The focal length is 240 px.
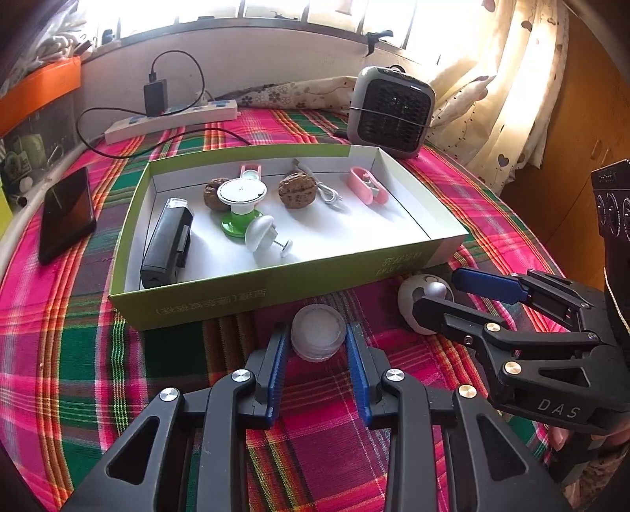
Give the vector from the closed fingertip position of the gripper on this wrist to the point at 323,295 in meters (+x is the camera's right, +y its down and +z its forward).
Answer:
(0.005, -0.018, 0.018)

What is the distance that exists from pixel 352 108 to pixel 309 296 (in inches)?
11.16

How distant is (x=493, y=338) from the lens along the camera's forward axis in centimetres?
8.0

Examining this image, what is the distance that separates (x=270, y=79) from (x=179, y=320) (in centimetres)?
53.1

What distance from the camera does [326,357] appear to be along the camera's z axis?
0.381 feet

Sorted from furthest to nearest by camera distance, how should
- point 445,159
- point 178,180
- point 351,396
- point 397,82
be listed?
point 445,159 → point 397,82 → point 178,180 → point 351,396

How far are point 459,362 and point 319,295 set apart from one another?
105 millimetres

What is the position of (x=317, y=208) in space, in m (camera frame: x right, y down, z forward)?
(0.002, -0.050, 0.203)

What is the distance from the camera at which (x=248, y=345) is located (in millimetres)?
121

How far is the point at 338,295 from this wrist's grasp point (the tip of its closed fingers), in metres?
0.031

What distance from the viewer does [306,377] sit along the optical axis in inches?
4.53

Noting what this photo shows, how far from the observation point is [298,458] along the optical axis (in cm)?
8.7

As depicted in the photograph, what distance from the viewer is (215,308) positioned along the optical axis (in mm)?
118

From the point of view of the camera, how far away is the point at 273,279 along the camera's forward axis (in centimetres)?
11.7

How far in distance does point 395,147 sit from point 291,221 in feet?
0.746

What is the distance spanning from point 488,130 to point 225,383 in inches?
34.05

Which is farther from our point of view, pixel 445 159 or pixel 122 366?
pixel 445 159

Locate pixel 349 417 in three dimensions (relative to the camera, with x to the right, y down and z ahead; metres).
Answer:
(0.017, 0.075, 0.104)

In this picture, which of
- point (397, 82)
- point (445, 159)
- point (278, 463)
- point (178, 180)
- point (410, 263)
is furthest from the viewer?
point (445, 159)

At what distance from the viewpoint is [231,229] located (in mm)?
163

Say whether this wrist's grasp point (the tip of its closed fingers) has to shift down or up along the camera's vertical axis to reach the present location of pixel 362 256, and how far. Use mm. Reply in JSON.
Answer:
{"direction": "up", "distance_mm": 41}

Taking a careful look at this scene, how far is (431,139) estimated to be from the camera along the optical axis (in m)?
0.659

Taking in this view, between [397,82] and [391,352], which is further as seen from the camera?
[397,82]

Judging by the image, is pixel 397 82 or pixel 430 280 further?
pixel 397 82

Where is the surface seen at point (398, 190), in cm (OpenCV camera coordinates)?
(8.6, -8.0, 23.3)

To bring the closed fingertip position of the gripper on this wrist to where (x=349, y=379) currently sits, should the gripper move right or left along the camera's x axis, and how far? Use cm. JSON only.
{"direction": "right", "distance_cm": 1.9}

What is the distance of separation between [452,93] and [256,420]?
0.693m
